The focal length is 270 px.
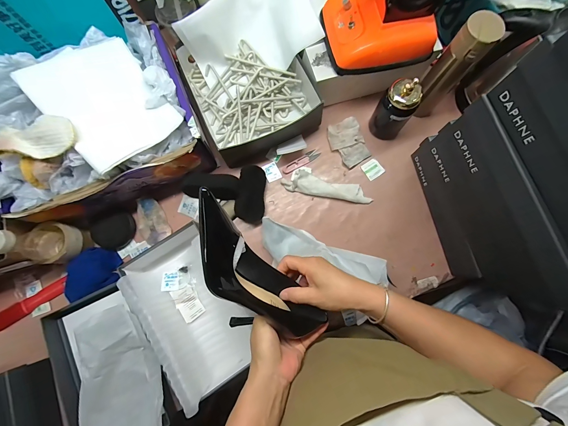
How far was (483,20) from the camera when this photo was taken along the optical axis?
1.455 ft

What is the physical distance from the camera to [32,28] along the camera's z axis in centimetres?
48.4

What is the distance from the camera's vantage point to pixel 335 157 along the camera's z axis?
2.170ft

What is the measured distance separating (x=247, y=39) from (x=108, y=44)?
0.301 metres

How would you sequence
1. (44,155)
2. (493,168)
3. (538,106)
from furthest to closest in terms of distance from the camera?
(44,155) > (493,168) > (538,106)

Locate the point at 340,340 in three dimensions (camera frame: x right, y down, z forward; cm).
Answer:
(8.1, 18.1, 37.9)

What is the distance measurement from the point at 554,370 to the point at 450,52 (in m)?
0.521

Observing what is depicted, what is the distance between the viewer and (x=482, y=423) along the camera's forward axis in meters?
0.203

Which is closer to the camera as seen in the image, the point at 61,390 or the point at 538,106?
the point at 538,106

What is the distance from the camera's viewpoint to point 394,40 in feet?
1.739

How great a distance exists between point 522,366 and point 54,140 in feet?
2.475

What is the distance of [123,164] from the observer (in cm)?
51.5

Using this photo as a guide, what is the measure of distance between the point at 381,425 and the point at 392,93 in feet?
1.808

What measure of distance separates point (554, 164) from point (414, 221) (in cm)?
33.2

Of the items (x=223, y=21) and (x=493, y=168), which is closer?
(x=493, y=168)

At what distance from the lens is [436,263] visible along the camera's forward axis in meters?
0.605

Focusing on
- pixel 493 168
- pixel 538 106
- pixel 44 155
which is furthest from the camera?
pixel 44 155

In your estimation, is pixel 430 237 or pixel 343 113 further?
pixel 343 113

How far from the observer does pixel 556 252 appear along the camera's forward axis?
32.9 cm

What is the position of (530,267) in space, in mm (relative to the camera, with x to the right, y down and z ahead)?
(346, 77, 374)

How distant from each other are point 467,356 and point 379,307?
0.340 ft

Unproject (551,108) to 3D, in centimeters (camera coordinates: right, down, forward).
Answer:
(29.0, -11.4, 28.9)

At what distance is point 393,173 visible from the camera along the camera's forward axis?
0.649 meters
